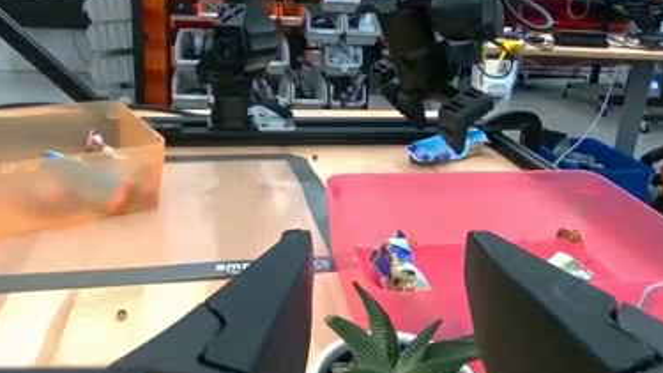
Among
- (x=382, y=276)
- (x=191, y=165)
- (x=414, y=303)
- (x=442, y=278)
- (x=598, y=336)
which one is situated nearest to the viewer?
(x=598, y=336)

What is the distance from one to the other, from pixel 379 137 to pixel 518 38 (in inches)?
77.87

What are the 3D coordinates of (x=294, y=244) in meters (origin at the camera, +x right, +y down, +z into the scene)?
(-0.006, 0.010, 0.097)

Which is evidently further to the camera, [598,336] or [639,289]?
[639,289]

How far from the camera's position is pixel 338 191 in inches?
19.21

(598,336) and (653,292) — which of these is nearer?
(598,336)

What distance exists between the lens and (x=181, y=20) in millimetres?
2411

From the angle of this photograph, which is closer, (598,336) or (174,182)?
(598,336)

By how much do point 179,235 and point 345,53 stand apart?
1956 millimetres

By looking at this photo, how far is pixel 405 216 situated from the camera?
1.681 ft

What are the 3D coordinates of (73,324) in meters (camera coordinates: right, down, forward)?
(-0.174, 0.092, 0.390)

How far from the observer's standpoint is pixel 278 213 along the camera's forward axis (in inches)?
22.47

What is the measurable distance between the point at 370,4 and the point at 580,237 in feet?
1.043

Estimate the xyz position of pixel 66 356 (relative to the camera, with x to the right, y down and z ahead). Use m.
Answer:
(-0.165, 0.105, 0.360)

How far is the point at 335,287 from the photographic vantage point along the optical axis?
45.5 cm

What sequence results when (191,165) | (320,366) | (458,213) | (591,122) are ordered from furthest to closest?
(591,122) > (191,165) > (458,213) > (320,366)

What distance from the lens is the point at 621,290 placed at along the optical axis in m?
0.357

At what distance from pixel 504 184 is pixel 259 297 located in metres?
0.484

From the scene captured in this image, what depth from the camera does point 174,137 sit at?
73.7 centimetres

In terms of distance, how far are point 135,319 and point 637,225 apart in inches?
16.15

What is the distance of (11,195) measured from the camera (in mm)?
478

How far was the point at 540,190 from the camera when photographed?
1.775ft
